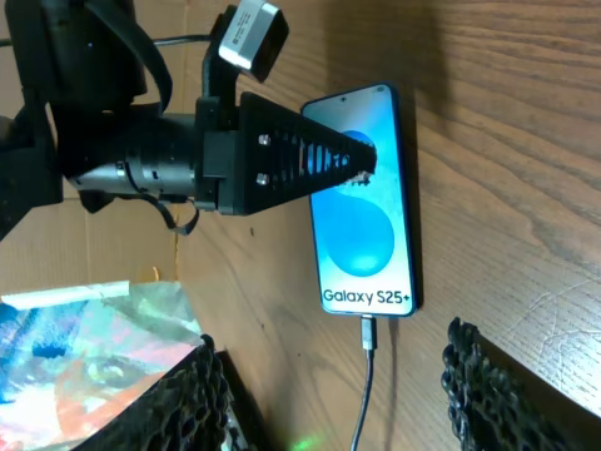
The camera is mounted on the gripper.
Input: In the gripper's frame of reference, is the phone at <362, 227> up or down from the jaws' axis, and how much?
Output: Down by 4.9 cm.
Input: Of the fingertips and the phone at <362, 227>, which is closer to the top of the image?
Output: The phone at <362, 227>.
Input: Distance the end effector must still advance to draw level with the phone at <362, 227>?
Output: About 18.5 cm.
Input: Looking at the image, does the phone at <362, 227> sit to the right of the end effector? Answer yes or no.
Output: Yes.
